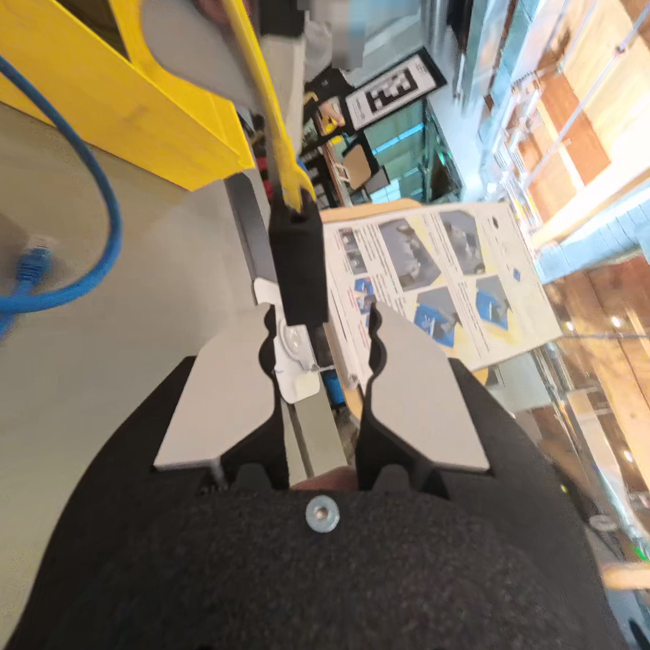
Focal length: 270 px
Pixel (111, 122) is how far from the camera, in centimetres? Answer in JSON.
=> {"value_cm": 24.9}
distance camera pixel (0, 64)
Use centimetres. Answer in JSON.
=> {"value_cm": 15.7}
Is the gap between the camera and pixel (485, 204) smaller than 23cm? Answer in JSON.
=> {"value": false}
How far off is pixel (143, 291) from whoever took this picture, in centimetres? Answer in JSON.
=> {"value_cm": 27.1}
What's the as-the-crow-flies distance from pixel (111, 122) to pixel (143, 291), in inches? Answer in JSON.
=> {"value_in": 6.1}
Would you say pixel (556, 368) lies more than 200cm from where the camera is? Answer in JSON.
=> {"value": true}
